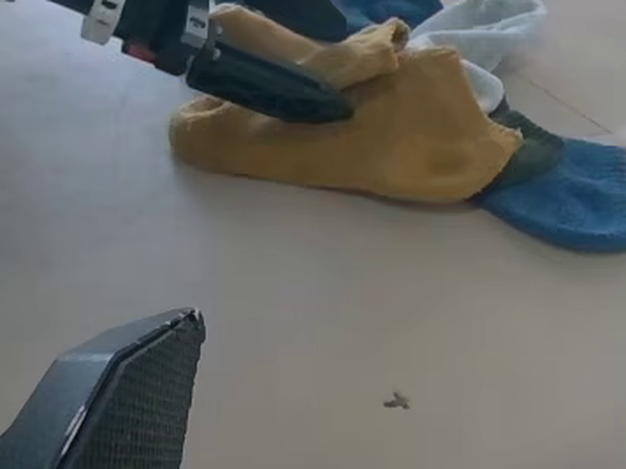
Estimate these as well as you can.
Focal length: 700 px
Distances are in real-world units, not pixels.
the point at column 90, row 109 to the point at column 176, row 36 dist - 10 cm
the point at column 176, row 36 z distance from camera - 30 cm
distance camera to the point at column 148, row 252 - 30 cm
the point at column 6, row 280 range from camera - 28 cm
